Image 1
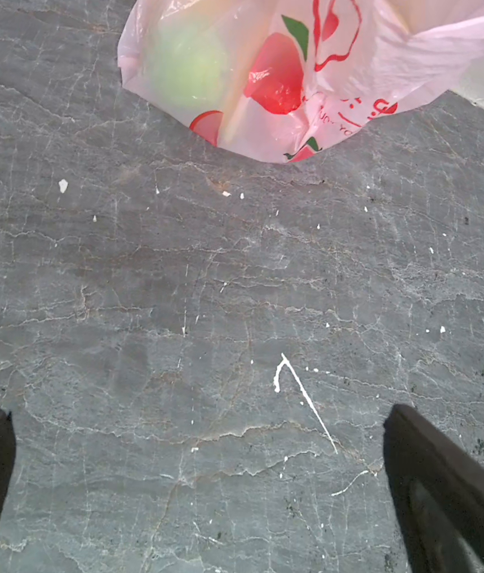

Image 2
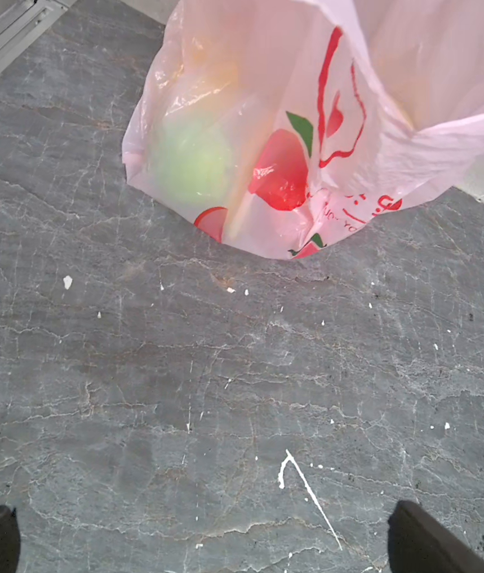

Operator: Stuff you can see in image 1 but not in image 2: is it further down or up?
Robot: down
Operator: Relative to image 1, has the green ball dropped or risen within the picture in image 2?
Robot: dropped
